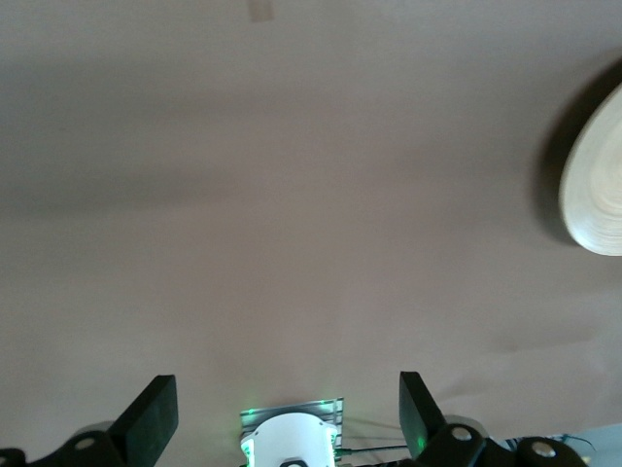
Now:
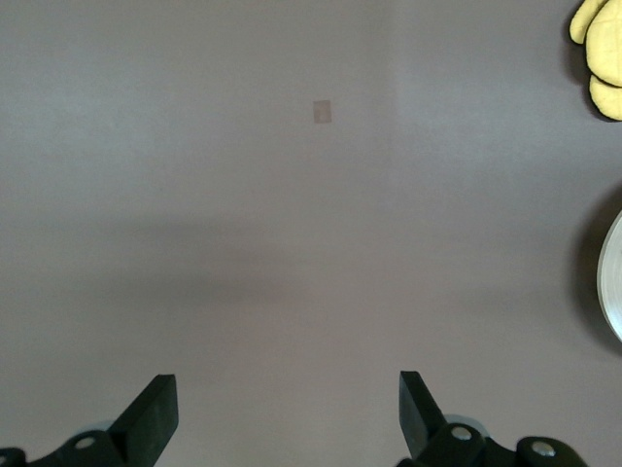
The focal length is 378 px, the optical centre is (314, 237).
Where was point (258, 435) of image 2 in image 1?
[236, 361]
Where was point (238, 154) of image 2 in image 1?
[157, 76]
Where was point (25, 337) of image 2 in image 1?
out of view
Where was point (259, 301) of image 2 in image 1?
[217, 244]
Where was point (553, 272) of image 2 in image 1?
[517, 178]
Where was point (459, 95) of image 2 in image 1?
out of view
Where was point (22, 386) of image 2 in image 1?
out of view
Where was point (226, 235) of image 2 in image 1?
[164, 179]
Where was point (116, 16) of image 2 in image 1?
out of view
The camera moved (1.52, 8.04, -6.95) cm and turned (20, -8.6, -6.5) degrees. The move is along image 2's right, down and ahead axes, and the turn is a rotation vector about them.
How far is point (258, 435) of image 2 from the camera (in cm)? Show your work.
Same point in image 1: (236, 361)
Lens distortion: small
Corrected for the turn = (236, 361) rotated by (-20, 8.6, 6.5) degrees = (261, 519)
Disparity in y = 519 - 435 = 84 px
Pixels from centre = 519 - 237 = 282 px
Depth = (focal length * move down - pixels from centre * move ahead) / disparity = (378 * 8.04 - 282 * (-6.95)) / 84 = (3039.12 - (-1959.9)) / 84 = 4999.02 / 84 = 59.5 cm
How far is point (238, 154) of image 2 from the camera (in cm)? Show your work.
Same point in image 1: (157, 76)
Lens distortion: small
Corrected for the turn = (157, 76) rotated by (-20, 8.6, 6.5) degrees = (240, 209)
Disparity in y = 209 - 154 = 55 px
Pixels from centre = 209 - 237 = -28 px
Depth = (focal length * move down - pixels from centre * move ahead) / disparity = (378 * 8.04 - (-28) * (-6.95)) / 55 = (3039.12 - 194.6) / 55 = 2844.52 / 55 = 51.7 cm
